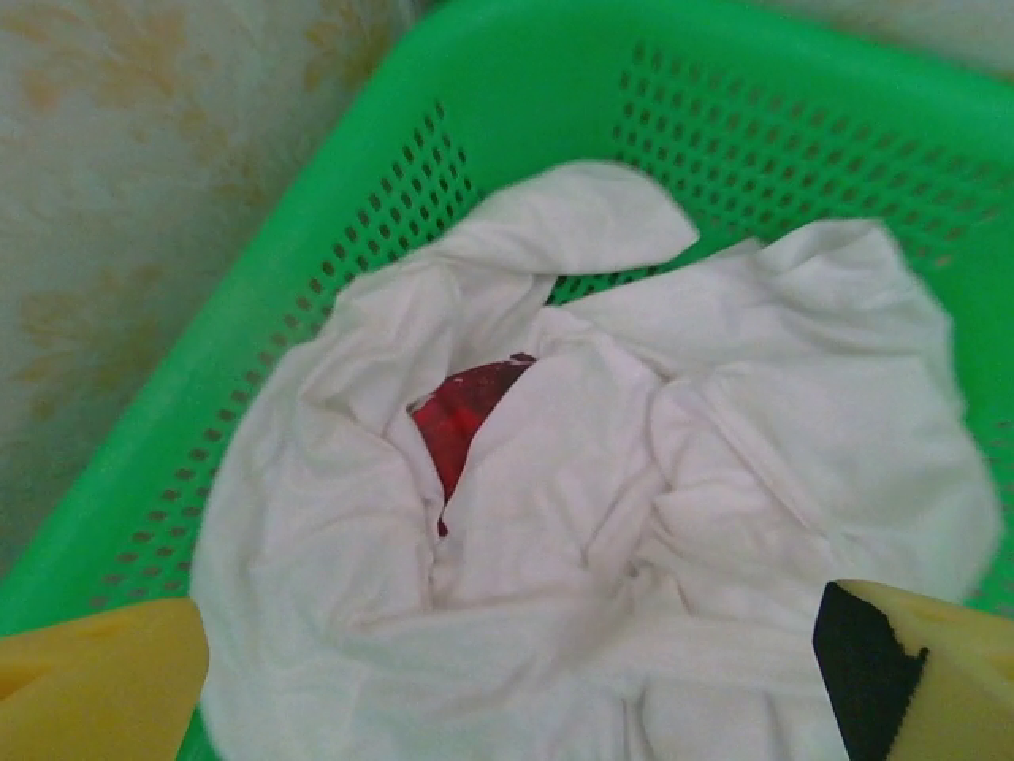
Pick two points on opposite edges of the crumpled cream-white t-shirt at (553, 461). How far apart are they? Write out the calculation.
Actual size ≈ 24.7 cm
Edge pixels: (224, 461), (983, 461)
Apparent size = 983 - 224 = 759 px
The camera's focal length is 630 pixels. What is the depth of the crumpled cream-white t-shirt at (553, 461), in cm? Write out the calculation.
Depth = focal length * actual size / apparent size = 630 * 24.7 / 759 = 20.5 cm
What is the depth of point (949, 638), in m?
0.070
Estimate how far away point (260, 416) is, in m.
0.203
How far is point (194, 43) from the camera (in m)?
0.178
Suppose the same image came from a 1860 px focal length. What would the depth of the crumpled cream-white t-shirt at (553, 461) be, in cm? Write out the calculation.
Depth = focal length * actual size / apparent size = 1860 * 24.7 / 759 = 60.5 cm
